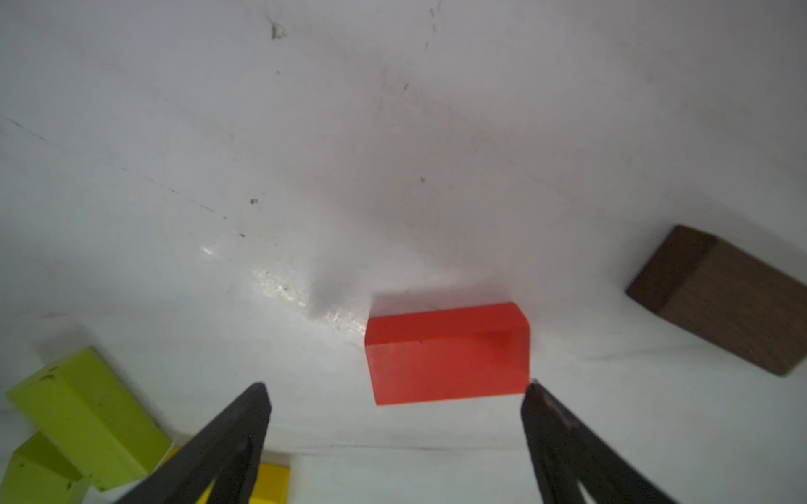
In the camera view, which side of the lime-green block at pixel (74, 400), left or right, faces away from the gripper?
Left.
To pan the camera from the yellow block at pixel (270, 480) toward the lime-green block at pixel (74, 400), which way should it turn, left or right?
Left.
